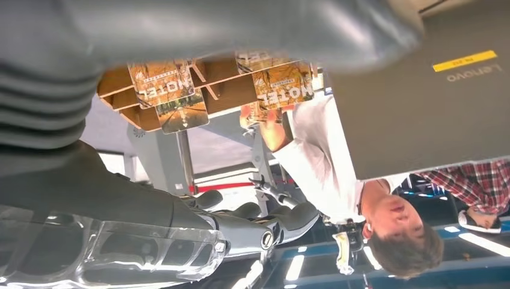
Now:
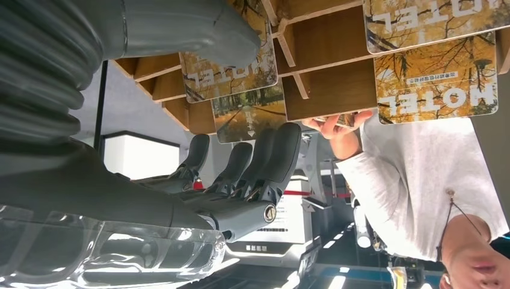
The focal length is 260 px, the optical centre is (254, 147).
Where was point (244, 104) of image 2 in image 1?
[178, 106]
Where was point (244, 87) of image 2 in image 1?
[176, 96]
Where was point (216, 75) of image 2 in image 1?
[158, 90]
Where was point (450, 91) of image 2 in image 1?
[292, 89]
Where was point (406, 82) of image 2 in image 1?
[270, 85]
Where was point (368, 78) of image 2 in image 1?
[251, 85]
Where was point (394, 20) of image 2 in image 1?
[249, 57]
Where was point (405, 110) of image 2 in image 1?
[272, 101]
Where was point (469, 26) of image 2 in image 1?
[282, 61]
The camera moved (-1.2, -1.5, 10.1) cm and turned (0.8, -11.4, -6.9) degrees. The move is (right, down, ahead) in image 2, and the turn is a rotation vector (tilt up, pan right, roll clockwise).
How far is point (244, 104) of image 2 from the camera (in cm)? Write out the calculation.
In image 1: (178, 106)
Lens distortion: small
Corrected for the turn = (178, 106) rotated by (-0.8, 11.4, 6.9) degrees = (237, 106)
Shift in x = 237 − 244 = -7 px, too small to triangulate
Estimated depth ≈ 17.6 cm
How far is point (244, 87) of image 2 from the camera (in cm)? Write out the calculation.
In image 1: (176, 96)
Lens distortion: small
Corrected for the turn = (176, 96) rotated by (-0.8, 11.4, 6.9) degrees = (236, 96)
Shift in y = 96 − 87 = 9 px, too small to triangulate
Estimated depth ≈ 13.3 cm
